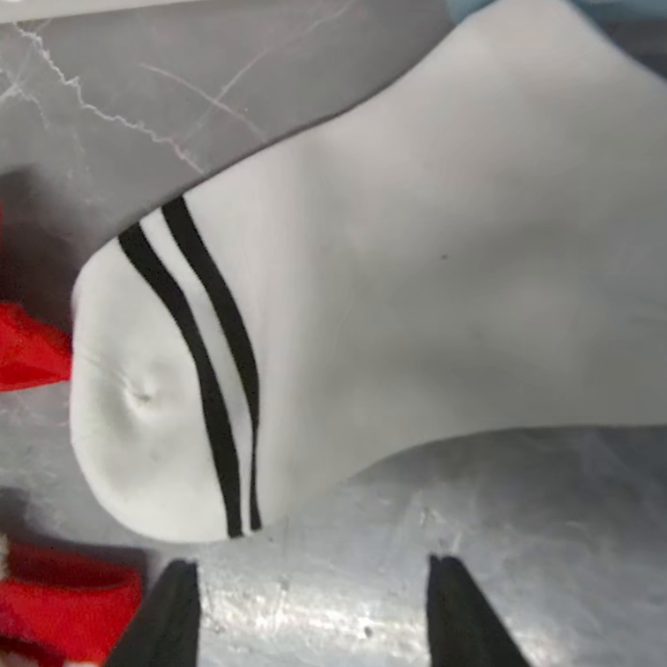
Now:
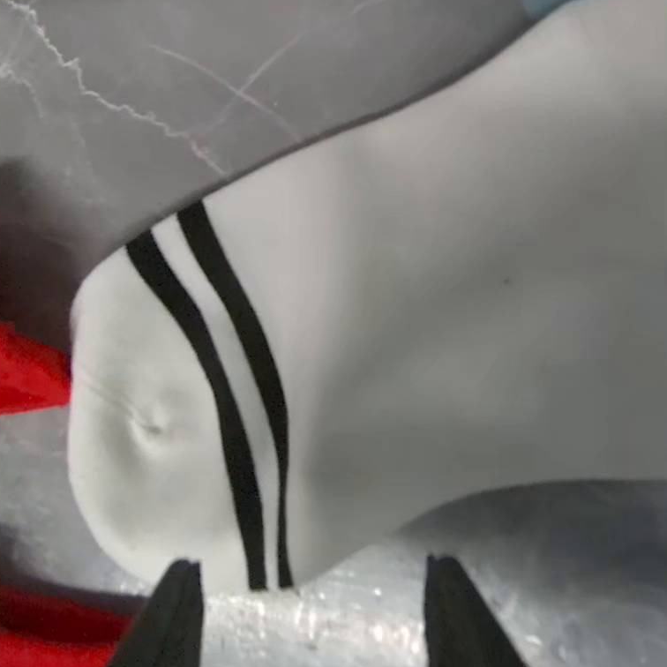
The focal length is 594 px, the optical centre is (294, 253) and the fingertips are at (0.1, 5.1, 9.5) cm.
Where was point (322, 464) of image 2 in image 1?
[289, 422]
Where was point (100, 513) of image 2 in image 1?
[98, 470]
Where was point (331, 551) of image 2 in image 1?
[296, 498]
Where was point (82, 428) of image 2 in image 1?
[82, 394]
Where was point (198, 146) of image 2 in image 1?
[180, 149]
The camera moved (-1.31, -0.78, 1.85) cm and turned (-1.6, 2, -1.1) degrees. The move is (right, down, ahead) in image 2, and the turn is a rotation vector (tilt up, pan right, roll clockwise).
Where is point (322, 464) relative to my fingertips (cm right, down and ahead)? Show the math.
In image 1: (289, 422)
Lens distortion: small
Without the rotation = (289, 422) rotated by (1.6, -2, 1.1) degrees = (265, 404)
Disparity in y = 404 - 464 = -60 px
Pixels from centre = 404 - 253 = 151 px
Depth = (focal length × move down - pixels from centre × move ahead) / disparity = (594 × (-0.78) - 151 × 1.85) / (-60) = (-463.32 - 279.35) / (-60) = -742.67 / (-60) = 12.4 cm
Right of the camera ≈ 0.6 cm
Down from the camera ≈ 4.1 cm
From the fingertips = (right, down, depth) - fingertips = (0.6, 4.1, 12.4) - (0.1, 5.1, 9.5) = (0.5, -1.0, 2.9) cm
Would closing now pinch that exact spot? no
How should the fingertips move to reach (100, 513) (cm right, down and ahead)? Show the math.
In image 1: (98, 470)
Lens distortion: small
Without the rotation = (98, 470) rotated by (1.6, -2, 1.1) degrees = (73, 450)
Disparity in y = 450 - 513 = -63 px
Pixels from centre = 450 - 253 = 197 px
Depth = (focal length × move down - pixels from centre × move ahead) / disparity = (594 × (-0.78) - 197 × 1.85) / (-63) = (-463.32 - 364.45) / (-63) = -827.77 / (-63) = 13.1 cm
Right of the camera ≈ -4.3 cm
Down from the camera ≈ 5.4 cm
From the fingertips = (right, down, depth) - fingertips = (-4.3, 5.4, 13.1) - (0.1, 5.1, 9.5) = (-4.4, 0.3, 3.6) cm
Would closing now pinch that exact spot? no
